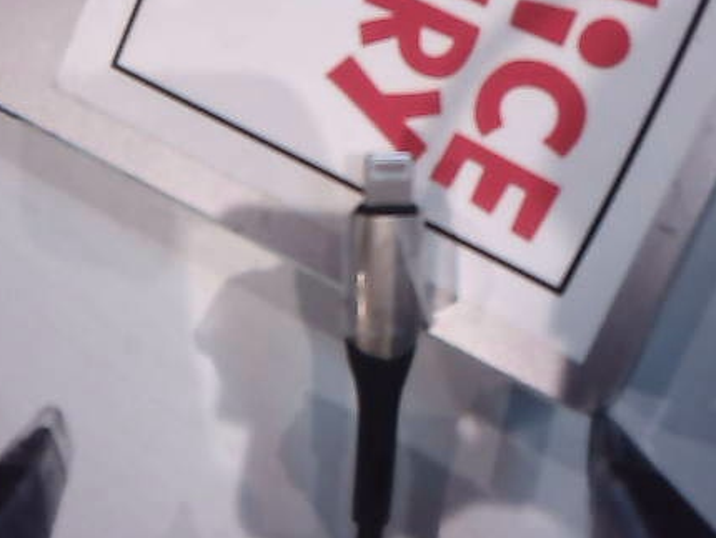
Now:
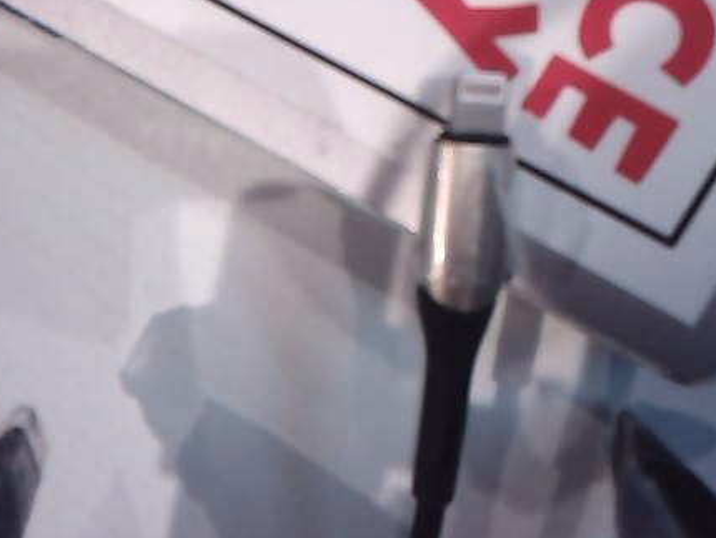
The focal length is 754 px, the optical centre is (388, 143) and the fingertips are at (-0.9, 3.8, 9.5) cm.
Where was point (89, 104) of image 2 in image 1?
[68, 178]
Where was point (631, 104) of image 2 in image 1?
[521, 173]
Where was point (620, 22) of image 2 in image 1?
[508, 104]
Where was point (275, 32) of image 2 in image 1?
[222, 120]
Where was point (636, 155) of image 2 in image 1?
[527, 217]
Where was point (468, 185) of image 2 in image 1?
[381, 250]
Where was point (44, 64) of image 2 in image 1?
[30, 146]
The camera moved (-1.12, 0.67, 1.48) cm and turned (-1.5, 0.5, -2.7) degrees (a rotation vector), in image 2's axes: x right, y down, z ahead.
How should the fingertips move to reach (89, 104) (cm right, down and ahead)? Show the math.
Same point in image 1: (68, 178)
Lens distortion: small
Without the rotation = (68, 178) rotated by (1.5, -0.5, 2.7) degrees = (60, 143)
Shift in y = 143 − 104 = 39 px
Pixels from centre = 143 − 143 = 0 px
Depth = (focal length × move down − pixels from centre × move ahead) / shift = (754 × 0.67 − 0 × 1.48) / 39 = (505.18 − 0) / 39 = 505.18 / 39 = 13.0 cm
Right of the camera = (x − centre x) × depth / focal length = (89 − 388) × 13.0 / 754 = -5.2 cm
Down from the camera = (y − centre y) × depth / focal length = (104 − 143) × 13.0 / 754 = -0.7 cm
From the fingertips = (right, down, depth) − fingertips = (-5.2, -0.7, 13.0) − (-0.9, 3.8, 9.5) = (-4.3, -4.5, 3.5) cm
Between the fingers? no
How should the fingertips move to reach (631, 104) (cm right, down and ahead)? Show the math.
Same point in image 1: (521, 173)
Lens distortion: small
Without the rotation = (521, 173) rotated by (1.5, -0.5, 2.7) degrees = (513, 159)
Shift in x = 513 − 631 = -118 px
Pixels from centre = 513 − 388 = 125 px
Depth = (focal length × move right − pixels from centre × move ahead) / shift = (754 × (-1.12) − 125 × 1.48) / (-118) = (-844.48 − 185) / (-118) = -1029.48 / (-118) = 8.7 cm
Right of the camera = (x − centre x) × depth / focal length = (631 − 388) × 8.7 / 754 = 2.8 cm
Down from the camera = (y − centre y) × depth / focal length = (104 − 143) × 8.7 / 754 = -0.4 cm
From the fingertips = (right, down, depth) − fingertips = (2.8, -0.4, 8.7) − (-0.9, 3.8, 9.5) = (3.7, -4.2, -0.8) cm
Between the fingers? no
